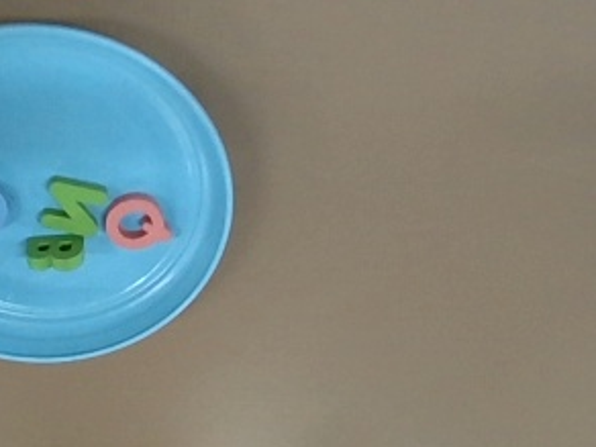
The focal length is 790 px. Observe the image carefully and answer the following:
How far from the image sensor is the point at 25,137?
1.332 feet

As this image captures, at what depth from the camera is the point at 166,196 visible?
438 mm

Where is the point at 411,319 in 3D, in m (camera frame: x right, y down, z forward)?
(0.073, 0.062, 0.519)

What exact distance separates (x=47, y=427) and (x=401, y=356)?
236 millimetres

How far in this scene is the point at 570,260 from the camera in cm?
51.9

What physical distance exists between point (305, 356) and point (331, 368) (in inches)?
0.88

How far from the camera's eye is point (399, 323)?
0.519 metres

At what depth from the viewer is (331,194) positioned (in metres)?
0.462

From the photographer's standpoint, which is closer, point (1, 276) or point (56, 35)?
point (56, 35)

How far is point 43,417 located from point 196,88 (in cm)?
24.1

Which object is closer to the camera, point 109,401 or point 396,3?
point 396,3

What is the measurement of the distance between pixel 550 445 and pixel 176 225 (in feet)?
1.127

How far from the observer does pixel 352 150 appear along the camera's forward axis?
1.477 ft

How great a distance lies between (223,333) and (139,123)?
0.499 ft

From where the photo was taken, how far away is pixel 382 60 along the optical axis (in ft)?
1.400

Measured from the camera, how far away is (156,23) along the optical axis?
0.394m

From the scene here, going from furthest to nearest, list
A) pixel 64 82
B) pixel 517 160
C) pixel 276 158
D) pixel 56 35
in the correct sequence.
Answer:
pixel 517 160, pixel 276 158, pixel 64 82, pixel 56 35

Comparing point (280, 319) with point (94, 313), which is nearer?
point (94, 313)

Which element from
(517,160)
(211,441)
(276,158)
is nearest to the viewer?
(276,158)

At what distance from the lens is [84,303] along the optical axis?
1.515ft

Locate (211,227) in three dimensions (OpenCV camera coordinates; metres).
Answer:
(-0.048, 0.002, 0.438)

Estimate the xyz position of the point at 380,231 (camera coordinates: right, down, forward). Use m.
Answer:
(0.049, 0.005, 0.481)

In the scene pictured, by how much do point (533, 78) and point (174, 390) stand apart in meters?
0.292
